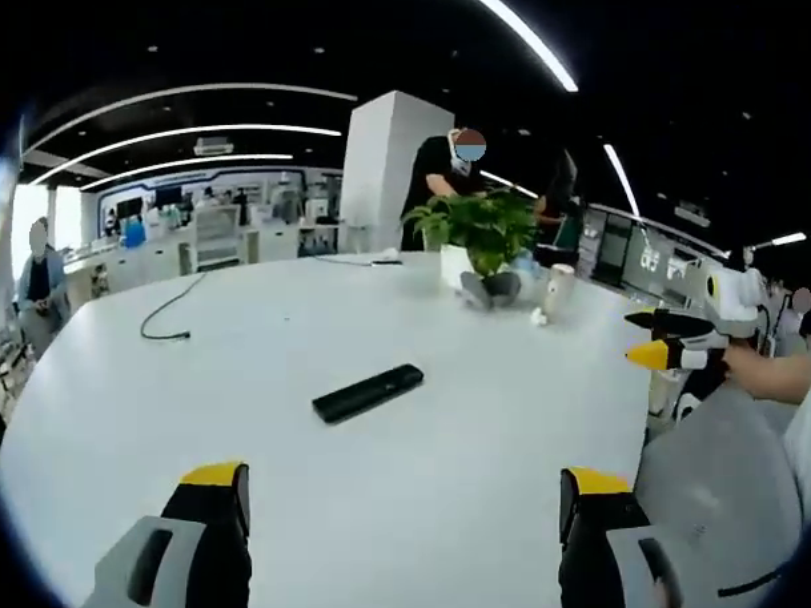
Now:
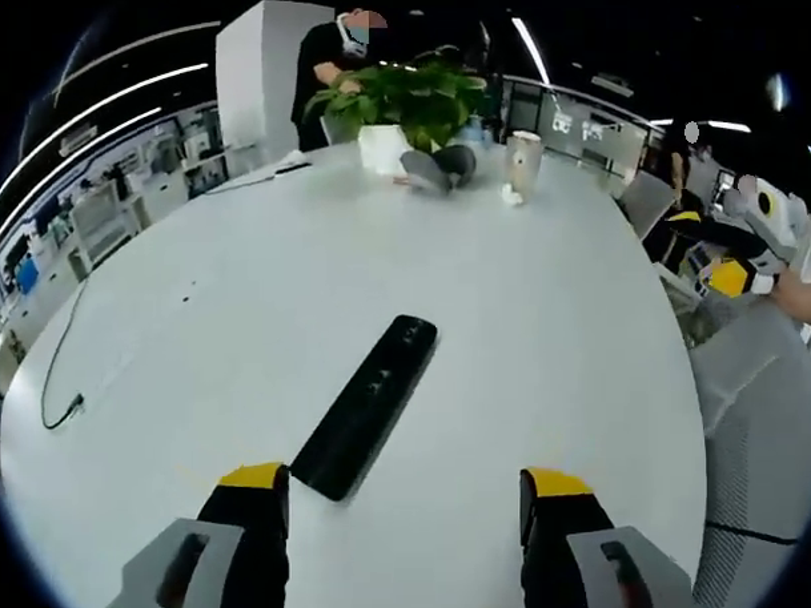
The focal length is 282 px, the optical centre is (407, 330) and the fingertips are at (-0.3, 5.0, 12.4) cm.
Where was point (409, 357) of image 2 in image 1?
[401, 383]
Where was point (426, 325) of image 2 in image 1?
[421, 375]
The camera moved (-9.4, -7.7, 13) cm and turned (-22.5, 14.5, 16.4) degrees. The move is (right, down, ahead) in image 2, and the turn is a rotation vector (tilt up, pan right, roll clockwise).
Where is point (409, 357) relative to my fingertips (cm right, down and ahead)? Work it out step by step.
In image 1: (401, 383)
Lens distortion: small
Without the rotation = (401, 383) rotated by (22.5, -14.5, -16.4) degrees = (327, 282)
Shift in x = 327 - 409 = -82 px
Pixels from centre = 327 - 407 = -80 px
Depth = (focal length * move right - pixels from centre * move ahead) / shift = (282 * (-9.4) - (-80) * 13) / (-82) = (-2650.8 - (-1040)) / (-82) = -1610.8 / (-82) = 19.6 cm
Right of the camera = (x - centre x) * depth / focal length = (409 - 407) * 19.6 / 282 = 0.1 cm
Down from the camera = (y - centre y) * depth / focal length = (357 - 330) * 19.6 / 282 = 1.9 cm
From the fingertips = (right, down, depth) - fingertips = (0.1, 1.9, 19.6) - (-0.3, 5.0, 12.4) = (0.4, -3.1, 7.2) cm
Would closing now pinch that exact spot? no
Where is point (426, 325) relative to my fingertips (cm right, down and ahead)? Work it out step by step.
In image 1: (421, 375)
Lens distortion: small
Without the rotation = (421, 375) rotated by (22.5, -14.5, -16.4) degrees = (345, 268)
Shift in x = 345 - 426 = -81 px
Pixels from centre = 345 - 407 = -62 px
Depth = (focal length * move right - pixels from centre * move ahead) / shift = (282 * (-9.4) - (-62) * 13) / (-81) = (-2650.8 - (-806)) / (-81) = -1844.8 / (-81) = 22.8 cm
Right of the camera = (x - centre x) * depth / focal length = (426 - 407) * 22.8 / 282 = 1.5 cm
Down from the camera = (y - centre y) * depth / focal length = (325 - 330) * 22.8 / 282 = -0.4 cm
From the fingertips = (right, down, depth) - fingertips = (1.5, -0.4, 22.8) - (-0.3, 5.0, 12.4) = (1.8, -5.4, 10.4) cm
Would closing now pinch that exact spot? no
